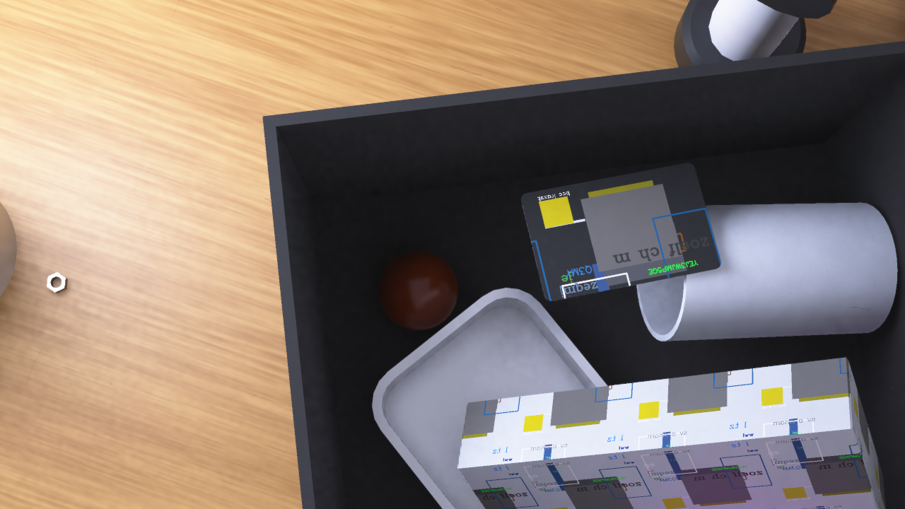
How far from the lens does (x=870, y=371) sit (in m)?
0.73

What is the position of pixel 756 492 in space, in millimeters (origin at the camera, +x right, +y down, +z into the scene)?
(134, 105, 602)

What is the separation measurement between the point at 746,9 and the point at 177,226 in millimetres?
329

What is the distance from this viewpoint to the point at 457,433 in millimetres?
739

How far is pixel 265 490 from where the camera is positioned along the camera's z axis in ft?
2.43

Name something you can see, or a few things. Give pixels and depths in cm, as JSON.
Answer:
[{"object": "card", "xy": [620, 231], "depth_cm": 64.5}, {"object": "box", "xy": [680, 444], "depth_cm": 58.4}]

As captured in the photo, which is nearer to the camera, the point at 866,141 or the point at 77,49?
the point at 866,141

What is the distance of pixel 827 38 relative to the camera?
78.2 cm

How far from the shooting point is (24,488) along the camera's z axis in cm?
73.9

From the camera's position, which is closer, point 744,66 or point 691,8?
point 744,66

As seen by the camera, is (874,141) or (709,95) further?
(874,141)

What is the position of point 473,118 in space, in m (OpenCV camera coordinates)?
(0.010, -0.062, 0.625)

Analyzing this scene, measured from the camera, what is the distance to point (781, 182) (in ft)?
2.51

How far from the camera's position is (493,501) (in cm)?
63.9

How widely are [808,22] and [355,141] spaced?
300 millimetres

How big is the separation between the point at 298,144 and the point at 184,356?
0.581ft

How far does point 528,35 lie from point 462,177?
0.10m

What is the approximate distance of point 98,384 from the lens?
0.75 meters
